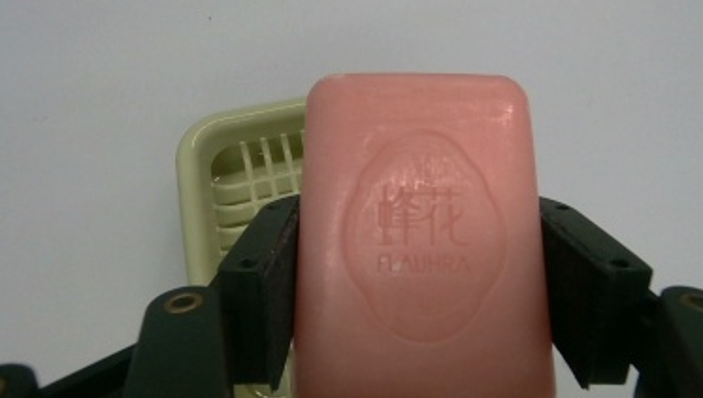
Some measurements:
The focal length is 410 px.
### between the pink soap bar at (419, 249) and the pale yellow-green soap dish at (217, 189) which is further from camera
the pale yellow-green soap dish

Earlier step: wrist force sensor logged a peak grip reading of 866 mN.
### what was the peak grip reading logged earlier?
The peak grip reading was 866 mN.

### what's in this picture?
A dark gripper is holding a pink bar of soap over a pale yellow-green slotted dish on a plain light surface.

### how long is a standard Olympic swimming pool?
50 metres

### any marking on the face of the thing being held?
Yes, it has an embossed oval-like emblem with two Chinese characters and Latin lettering below them.

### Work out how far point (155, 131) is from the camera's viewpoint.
about 19.9 cm

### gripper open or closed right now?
Closed around an object

